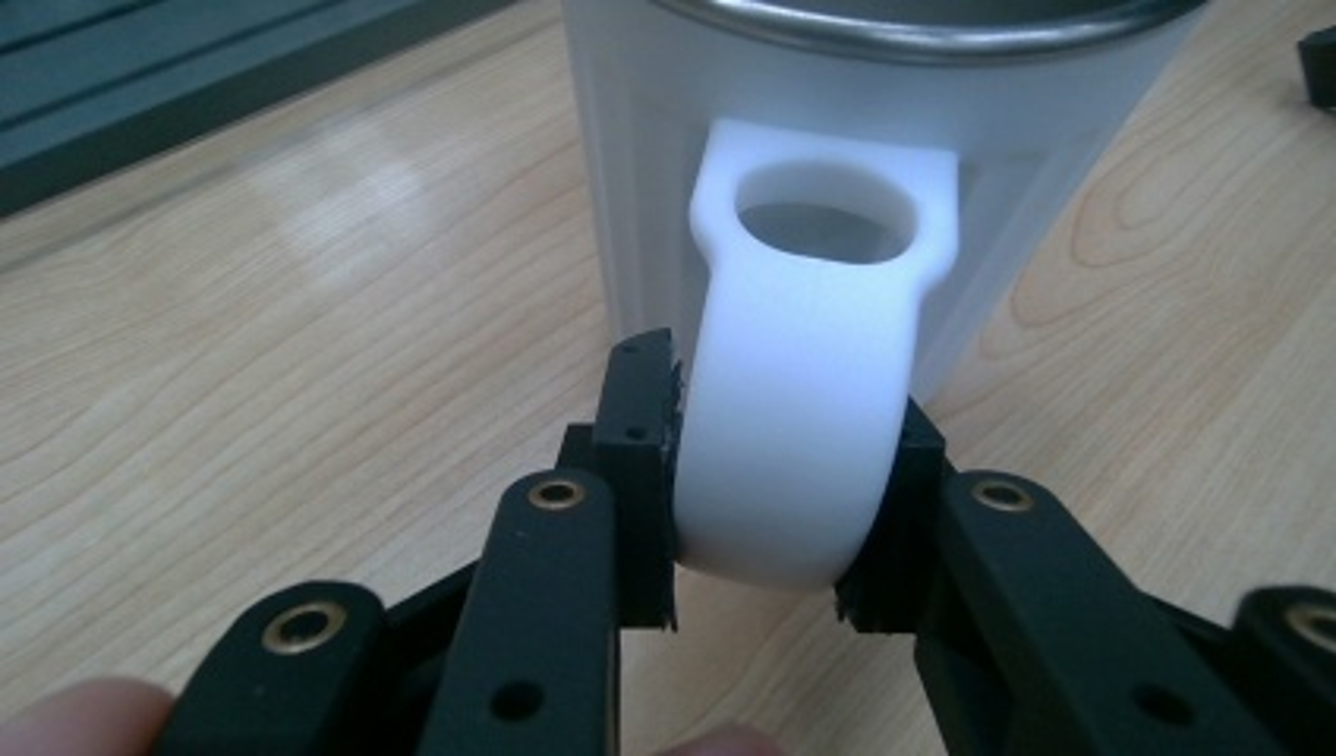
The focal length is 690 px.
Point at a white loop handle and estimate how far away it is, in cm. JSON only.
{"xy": [808, 322], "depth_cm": 7.1}
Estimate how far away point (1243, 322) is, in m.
0.176
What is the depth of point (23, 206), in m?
0.194
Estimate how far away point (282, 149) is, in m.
0.207
